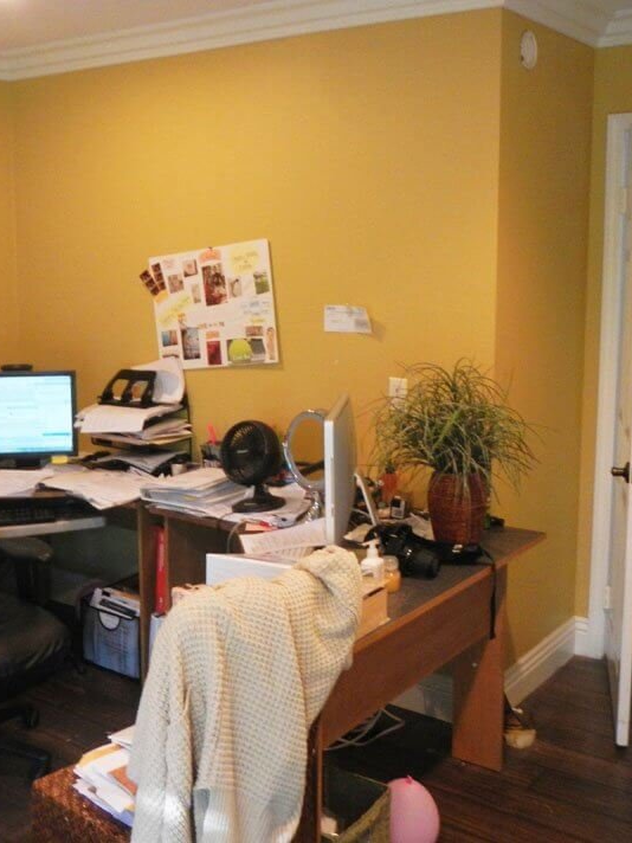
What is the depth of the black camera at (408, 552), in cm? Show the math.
Edge pixels: (374, 529), (440, 571)
Physical span ≈ 21.1 cm
Apparent span = √((440 - 374)² + (571 - 529)²) = 78 px
Focal length ≈ 980 px
Distance = focal length · physical span / apparent span = 980 · 21.1 / 78 = 265.1 cm
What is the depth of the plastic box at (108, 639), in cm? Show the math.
Edge pixels: (112, 587), (112, 672)
Physical span ≈ 31.8 cm
Apparent span = 672 - 587 = 85 px
Distance = focal length · physical span / apparent span = 980 · 31.8 / 85 = 366.6 cm
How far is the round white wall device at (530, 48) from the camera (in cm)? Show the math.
Edge pixels: (529, 30), (529, 70)
Physical span ≈ 12.6 cm
Apparent span = 70 - 30 = 40 px
Distance = focal length · physical span / apparent span = 980 · 12.6 / 40 = 308.7 cm
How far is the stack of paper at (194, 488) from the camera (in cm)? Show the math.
Edge pixels: (141, 485), (245, 493)
Physical span ≈ 34.0 cm
Apparent span = √((245 - 141)² + (493 - 485)²) = 104 px
Distance = focal length · physical span / apparent span = 980 · 34.0 / 104 = 320.4 cm
